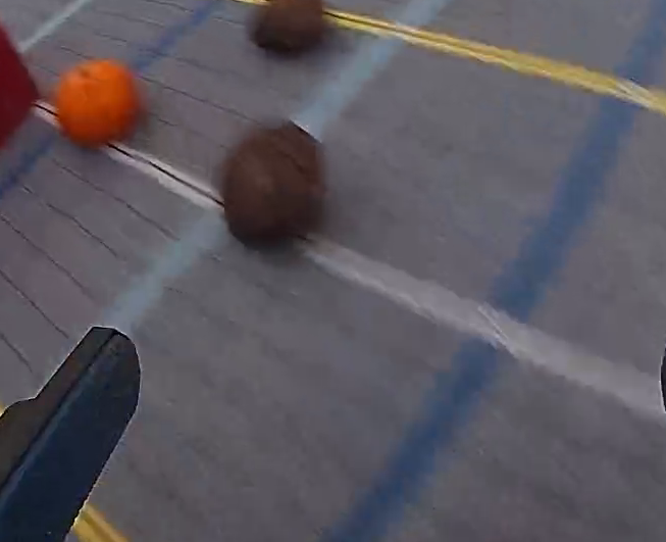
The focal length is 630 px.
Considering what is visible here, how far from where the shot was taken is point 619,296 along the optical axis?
0.554 feet

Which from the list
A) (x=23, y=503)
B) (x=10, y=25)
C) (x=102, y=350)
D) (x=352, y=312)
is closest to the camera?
(x=23, y=503)

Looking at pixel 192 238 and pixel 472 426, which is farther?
pixel 192 238

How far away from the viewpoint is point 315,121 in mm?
236

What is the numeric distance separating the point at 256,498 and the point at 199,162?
132mm

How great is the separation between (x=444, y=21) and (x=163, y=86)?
13.1 centimetres

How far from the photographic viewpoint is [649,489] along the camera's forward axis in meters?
0.137

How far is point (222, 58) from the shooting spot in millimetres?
274

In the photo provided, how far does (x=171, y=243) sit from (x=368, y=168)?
0.074 m

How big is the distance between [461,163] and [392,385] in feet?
0.273

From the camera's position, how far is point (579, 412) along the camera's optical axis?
0.154 metres

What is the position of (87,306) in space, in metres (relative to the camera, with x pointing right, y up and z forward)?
(-0.085, -0.015, 0.208)

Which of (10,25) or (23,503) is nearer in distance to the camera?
(23,503)

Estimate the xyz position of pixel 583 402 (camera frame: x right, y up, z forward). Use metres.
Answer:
(0.065, -0.037, 0.155)

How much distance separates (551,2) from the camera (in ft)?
0.827

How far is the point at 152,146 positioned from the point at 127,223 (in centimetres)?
4.0

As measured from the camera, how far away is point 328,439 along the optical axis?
165mm

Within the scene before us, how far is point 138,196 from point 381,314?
0.358 ft

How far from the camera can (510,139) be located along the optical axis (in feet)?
0.694

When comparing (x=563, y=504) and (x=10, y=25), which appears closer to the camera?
(x=563, y=504)

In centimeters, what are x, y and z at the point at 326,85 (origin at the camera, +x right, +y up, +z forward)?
(-0.3, 7.5, 24.8)

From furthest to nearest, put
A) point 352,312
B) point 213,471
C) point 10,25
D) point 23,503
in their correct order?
point 10,25 → point 352,312 → point 213,471 → point 23,503

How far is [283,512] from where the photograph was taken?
156mm
